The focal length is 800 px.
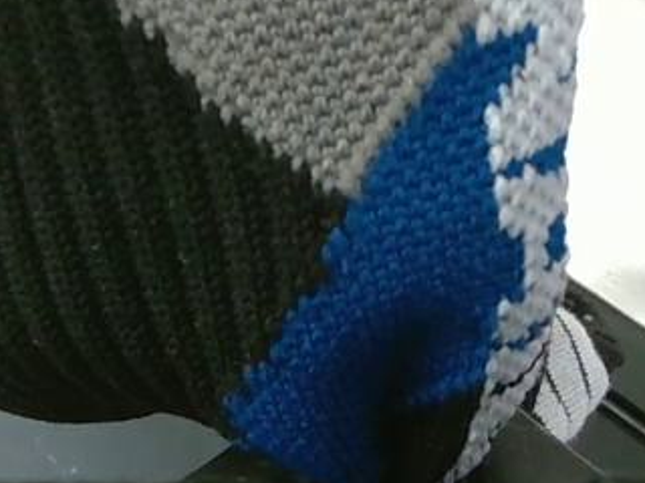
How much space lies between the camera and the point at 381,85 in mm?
67

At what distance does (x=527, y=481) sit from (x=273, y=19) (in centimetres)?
4.9

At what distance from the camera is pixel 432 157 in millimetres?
68

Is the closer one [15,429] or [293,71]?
[293,71]

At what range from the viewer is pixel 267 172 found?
72mm

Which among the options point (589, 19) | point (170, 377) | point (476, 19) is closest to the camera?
point (476, 19)

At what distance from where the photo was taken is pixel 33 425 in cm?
61.9

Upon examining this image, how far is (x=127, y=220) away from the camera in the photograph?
0.254ft

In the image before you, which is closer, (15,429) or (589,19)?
(589,19)

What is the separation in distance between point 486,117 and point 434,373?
2.7 cm

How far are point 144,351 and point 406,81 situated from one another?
39 mm

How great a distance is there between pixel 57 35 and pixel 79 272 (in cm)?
2.3

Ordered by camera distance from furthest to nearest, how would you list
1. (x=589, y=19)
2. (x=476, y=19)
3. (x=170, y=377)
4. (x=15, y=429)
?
(x=15, y=429) > (x=589, y=19) > (x=170, y=377) > (x=476, y=19)

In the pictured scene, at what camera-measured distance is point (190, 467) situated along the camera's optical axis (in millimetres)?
519

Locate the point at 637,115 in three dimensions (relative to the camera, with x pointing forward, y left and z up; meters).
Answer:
(0.360, -0.149, 0.059)

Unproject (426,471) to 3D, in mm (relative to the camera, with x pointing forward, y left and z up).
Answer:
(83, -11, -24)

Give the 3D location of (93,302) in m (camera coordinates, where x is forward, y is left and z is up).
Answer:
(0.082, 0.023, -0.006)

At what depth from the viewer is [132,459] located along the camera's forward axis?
55.3cm

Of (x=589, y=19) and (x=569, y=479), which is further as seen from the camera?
(x=589, y=19)

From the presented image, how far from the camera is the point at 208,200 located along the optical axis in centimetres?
7.5

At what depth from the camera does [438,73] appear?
0.214 feet
